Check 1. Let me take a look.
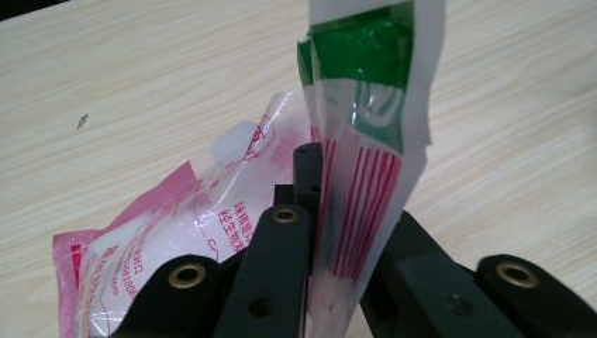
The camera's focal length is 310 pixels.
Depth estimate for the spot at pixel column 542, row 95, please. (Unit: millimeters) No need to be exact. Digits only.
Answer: 209
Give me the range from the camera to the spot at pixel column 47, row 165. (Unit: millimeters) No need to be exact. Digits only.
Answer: 221
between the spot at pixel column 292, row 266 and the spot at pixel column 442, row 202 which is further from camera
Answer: spot at pixel column 442, row 202
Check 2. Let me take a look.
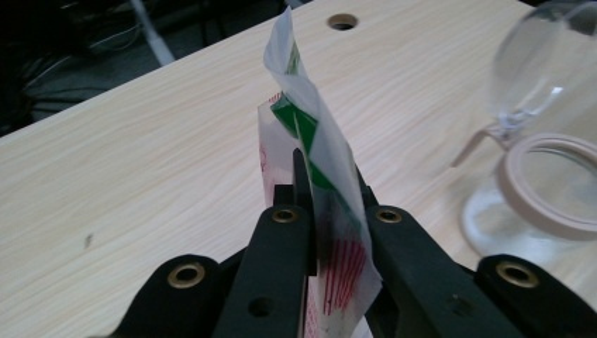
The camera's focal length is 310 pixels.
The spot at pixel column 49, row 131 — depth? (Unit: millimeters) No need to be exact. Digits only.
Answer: 395
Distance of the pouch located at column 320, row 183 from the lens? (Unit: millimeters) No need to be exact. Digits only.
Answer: 82
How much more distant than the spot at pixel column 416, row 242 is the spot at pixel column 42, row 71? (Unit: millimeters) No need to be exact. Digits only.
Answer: 1364
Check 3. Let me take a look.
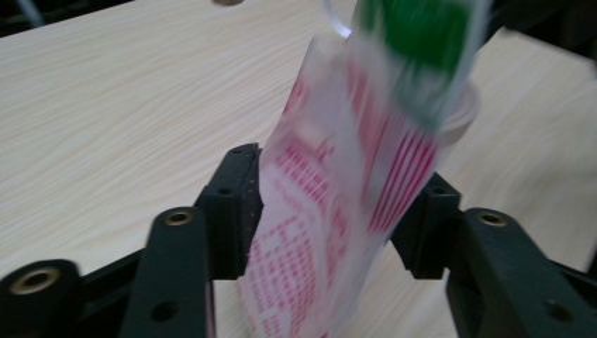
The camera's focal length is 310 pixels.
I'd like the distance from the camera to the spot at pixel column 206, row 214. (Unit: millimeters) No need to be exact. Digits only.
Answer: 77
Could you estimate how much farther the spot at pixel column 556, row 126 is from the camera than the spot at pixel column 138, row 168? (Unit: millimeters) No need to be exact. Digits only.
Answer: 58
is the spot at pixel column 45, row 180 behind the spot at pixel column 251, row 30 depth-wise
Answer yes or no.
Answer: No.
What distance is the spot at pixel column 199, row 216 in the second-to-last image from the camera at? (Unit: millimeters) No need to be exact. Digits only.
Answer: 313
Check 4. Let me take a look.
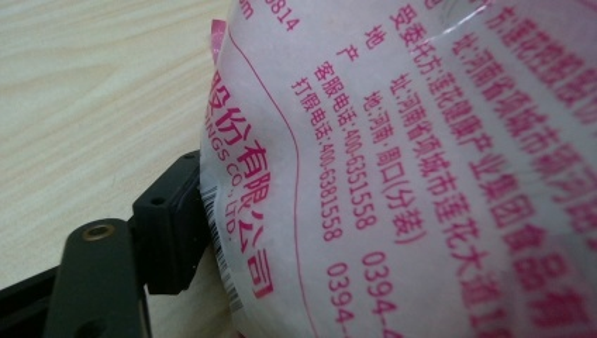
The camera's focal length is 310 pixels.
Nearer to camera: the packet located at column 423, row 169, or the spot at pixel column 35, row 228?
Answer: packet located at column 423, row 169
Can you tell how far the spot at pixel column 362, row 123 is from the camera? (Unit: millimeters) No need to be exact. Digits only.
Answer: 64
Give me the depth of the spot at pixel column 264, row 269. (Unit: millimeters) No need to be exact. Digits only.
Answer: 64
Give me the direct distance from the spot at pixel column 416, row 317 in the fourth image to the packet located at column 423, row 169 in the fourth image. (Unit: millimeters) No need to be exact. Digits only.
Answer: 23
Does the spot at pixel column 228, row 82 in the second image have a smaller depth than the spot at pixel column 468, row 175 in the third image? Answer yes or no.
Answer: No.
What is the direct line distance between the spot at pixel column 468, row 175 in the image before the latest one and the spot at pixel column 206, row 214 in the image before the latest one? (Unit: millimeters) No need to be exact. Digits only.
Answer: 259
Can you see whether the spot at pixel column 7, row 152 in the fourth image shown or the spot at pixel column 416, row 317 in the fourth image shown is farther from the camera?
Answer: spot at pixel column 7, row 152 in the fourth image shown
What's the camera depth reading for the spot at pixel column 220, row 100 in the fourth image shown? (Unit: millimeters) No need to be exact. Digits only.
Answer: 78
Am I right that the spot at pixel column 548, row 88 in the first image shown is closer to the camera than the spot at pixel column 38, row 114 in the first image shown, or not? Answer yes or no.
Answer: Yes.
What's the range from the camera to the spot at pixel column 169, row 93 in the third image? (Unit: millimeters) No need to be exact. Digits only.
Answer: 320
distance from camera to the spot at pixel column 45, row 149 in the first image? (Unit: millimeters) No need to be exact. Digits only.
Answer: 230
